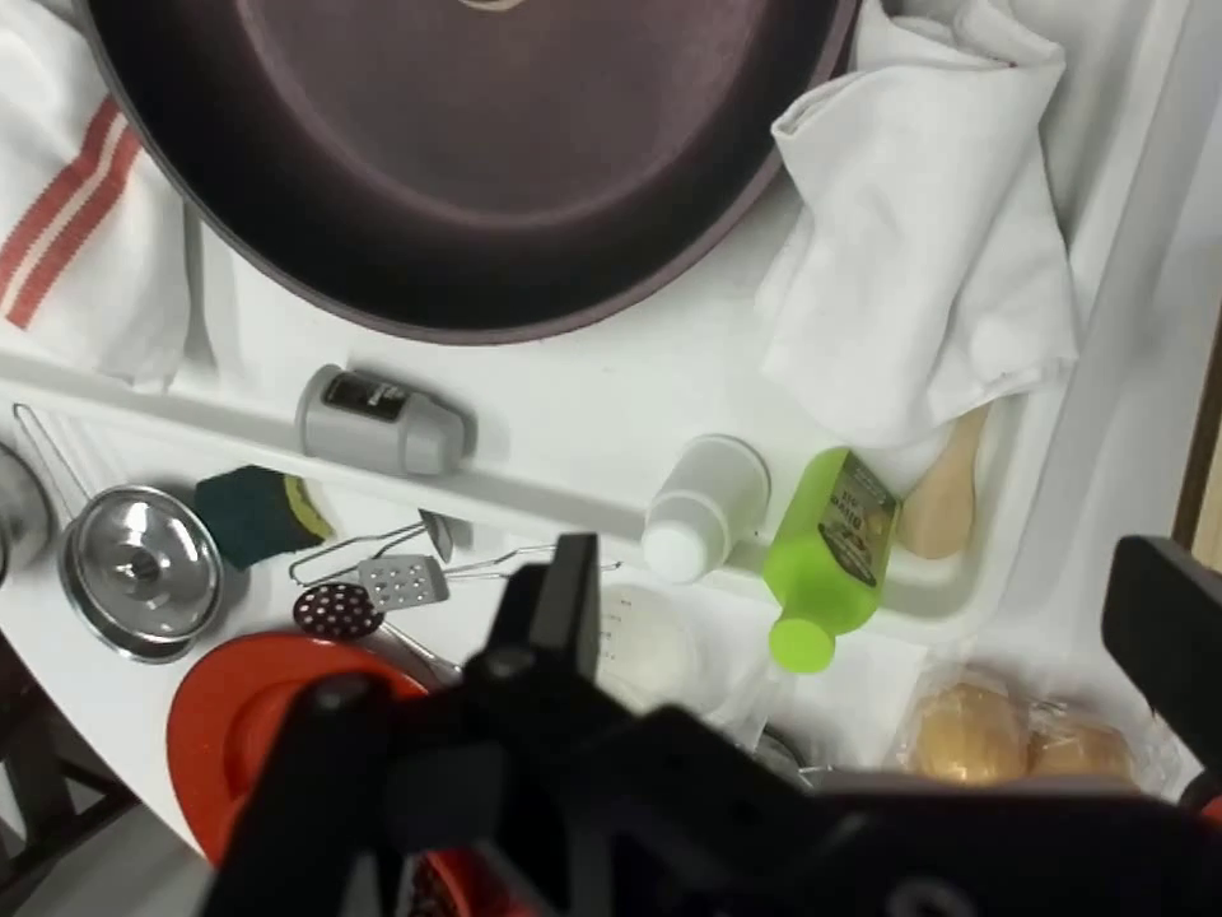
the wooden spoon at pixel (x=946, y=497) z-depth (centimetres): 39.1
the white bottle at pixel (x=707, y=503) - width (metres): 0.044
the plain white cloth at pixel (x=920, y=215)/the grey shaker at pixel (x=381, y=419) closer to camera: plain white cloth
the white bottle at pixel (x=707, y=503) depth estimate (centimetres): 37.8
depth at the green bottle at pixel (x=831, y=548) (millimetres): 345
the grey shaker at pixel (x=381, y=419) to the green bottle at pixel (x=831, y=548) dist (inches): 8.5
